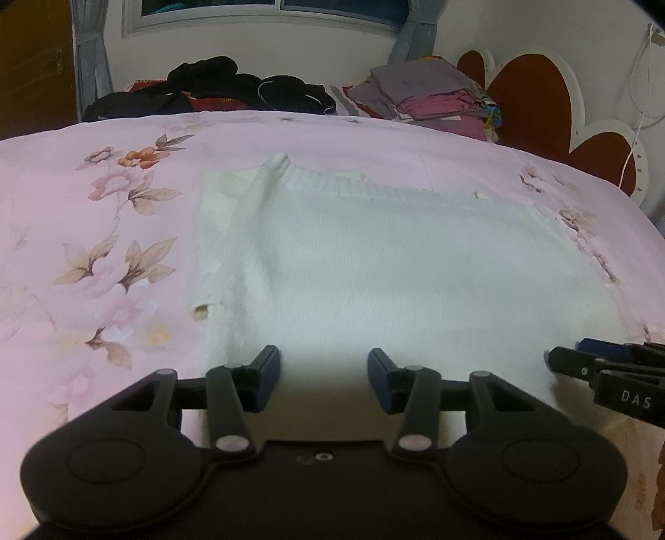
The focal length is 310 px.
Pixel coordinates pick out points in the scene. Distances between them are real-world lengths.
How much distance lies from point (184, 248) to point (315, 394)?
0.137 m

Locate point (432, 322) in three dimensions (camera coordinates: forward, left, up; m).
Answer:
(0.196, -0.071, -0.027)

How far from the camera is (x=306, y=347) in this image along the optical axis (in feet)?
0.564

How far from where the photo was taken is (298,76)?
59.01 inches

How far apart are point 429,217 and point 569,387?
197mm

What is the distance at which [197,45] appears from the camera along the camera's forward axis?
1219 mm

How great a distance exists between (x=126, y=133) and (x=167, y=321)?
0.312 metres

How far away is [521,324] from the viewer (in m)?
0.207

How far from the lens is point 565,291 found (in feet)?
0.798

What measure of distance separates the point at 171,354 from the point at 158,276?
0.060 meters

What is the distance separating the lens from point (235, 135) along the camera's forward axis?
32.5 centimetres

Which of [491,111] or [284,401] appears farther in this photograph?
[491,111]

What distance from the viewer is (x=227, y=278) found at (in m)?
0.195

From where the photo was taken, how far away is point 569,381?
17.6 cm

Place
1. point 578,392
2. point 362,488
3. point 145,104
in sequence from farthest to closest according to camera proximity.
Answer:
point 145,104
point 578,392
point 362,488

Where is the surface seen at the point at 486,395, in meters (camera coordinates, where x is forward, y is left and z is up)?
(0.079, -0.048, -0.034)

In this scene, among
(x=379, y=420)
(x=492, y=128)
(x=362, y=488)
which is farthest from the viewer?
(x=492, y=128)

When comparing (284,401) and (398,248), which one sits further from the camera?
(398,248)

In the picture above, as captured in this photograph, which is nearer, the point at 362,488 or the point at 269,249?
the point at 362,488

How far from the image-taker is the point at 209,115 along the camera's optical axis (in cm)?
36.8

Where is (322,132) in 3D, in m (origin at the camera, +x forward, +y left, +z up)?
(0.365, 0.004, 0.191)

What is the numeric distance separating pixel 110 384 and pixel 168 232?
12.4 centimetres

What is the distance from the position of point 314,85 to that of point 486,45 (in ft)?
3.711
